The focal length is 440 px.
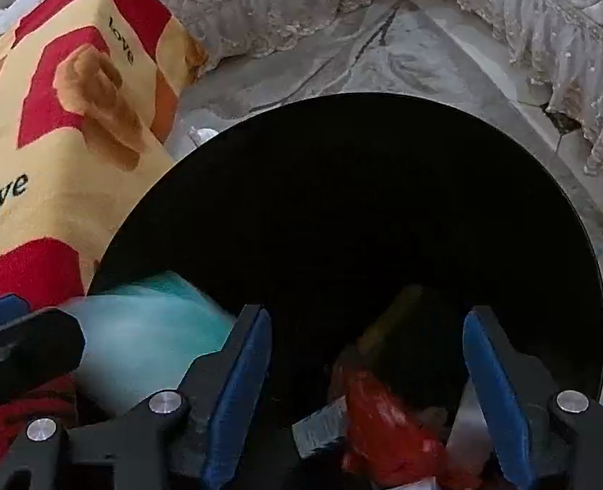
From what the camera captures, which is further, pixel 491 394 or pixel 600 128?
pixel 600 128

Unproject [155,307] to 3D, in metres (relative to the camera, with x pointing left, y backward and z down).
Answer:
(0.059, -0.169, 0.025)

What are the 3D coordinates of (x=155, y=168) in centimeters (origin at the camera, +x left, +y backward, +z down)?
(11.1, -31.6, -5.5)

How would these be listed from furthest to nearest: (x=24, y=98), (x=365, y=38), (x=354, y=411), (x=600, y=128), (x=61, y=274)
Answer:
(x=365, y=38)
(x=600, y=128)
(x=24, y=98)
(x=354, y=411)
(x=61, y=274)

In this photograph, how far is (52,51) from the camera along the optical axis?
320 mm

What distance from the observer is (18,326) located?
0.334 feet

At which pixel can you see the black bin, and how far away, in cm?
[499,169], 15.7 cm

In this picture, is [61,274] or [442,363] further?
[442,363]

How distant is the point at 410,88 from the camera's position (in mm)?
822

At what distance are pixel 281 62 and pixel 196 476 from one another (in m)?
1.043

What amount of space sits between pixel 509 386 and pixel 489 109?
0.769 meters

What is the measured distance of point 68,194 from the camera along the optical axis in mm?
221

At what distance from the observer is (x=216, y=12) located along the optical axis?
36.57 inches

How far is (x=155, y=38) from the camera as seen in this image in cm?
49.5

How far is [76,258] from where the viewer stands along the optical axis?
20.8 centimetres

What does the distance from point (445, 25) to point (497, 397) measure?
0.988 metres

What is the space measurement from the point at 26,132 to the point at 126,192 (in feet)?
0.284

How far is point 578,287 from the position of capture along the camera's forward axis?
121 mm
